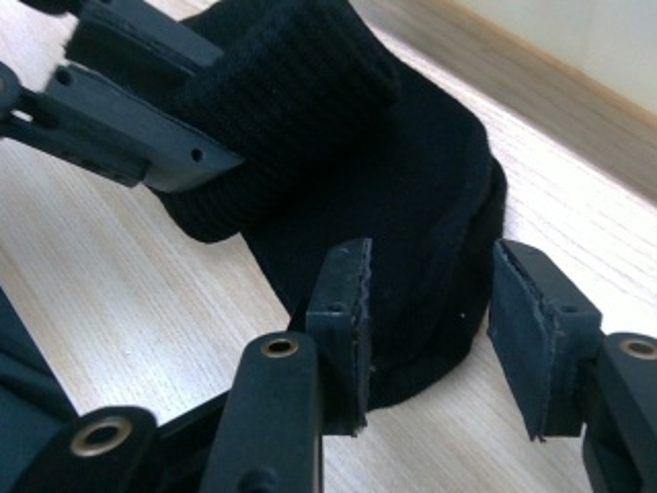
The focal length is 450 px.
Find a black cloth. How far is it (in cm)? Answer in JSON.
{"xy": [366, 169], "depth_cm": 14.7}
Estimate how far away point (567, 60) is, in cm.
14.3
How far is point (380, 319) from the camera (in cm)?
11.9
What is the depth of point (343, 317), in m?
0.070
